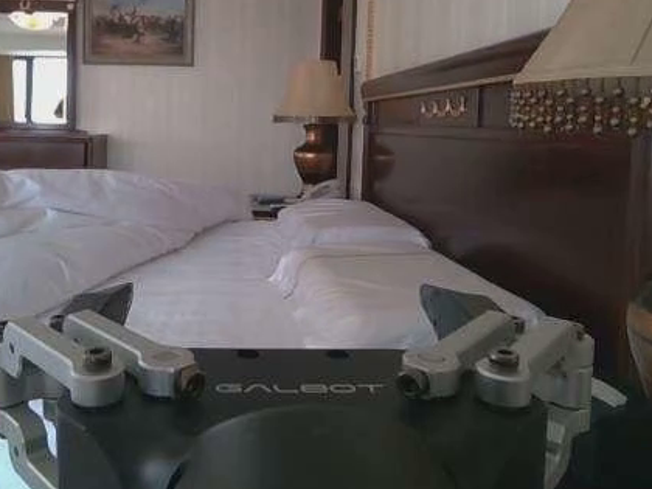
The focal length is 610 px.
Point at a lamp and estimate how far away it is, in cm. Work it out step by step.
Location: (315, 104)
Edges: (294, 68), (334, 169)
Apparent size = sqrt((334 - 294)^2 + (169 - 68)^2) = 109 px
Physical size: about 55.4 cm
Depth = focal length * physical size / apparent size = 610 * 55.4 / 109 = 310.0 cm
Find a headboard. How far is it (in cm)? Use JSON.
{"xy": [564, 218], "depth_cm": 111.5}
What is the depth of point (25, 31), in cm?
425.2
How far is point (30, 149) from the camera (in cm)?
387.7
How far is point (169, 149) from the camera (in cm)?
437.2
